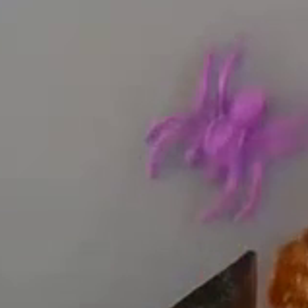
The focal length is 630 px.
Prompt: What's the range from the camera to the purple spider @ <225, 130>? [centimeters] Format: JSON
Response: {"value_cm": 11.7}

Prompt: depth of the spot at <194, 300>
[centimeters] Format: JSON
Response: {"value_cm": 8.0}

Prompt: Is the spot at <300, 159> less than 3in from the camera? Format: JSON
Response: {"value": false}

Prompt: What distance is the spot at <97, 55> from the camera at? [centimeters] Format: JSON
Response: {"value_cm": 12.4}

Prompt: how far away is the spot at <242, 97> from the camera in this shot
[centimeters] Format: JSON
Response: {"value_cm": 11.8}

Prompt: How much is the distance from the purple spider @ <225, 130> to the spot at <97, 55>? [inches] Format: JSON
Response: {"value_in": 1.1}

